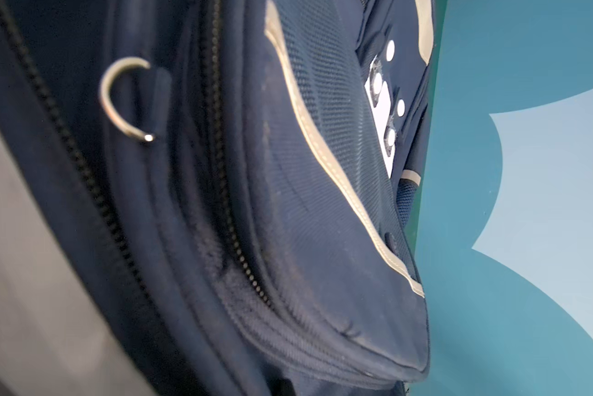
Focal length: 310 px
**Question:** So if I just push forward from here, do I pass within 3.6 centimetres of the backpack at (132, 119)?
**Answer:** no

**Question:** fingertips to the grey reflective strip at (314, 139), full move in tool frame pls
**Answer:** right: 1.4 centimetres; up: 6.2 centimetres; forward: 2.8 centimetres

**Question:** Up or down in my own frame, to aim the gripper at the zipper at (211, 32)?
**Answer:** up

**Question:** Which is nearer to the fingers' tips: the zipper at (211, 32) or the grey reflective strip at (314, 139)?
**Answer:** the grey reflective strip

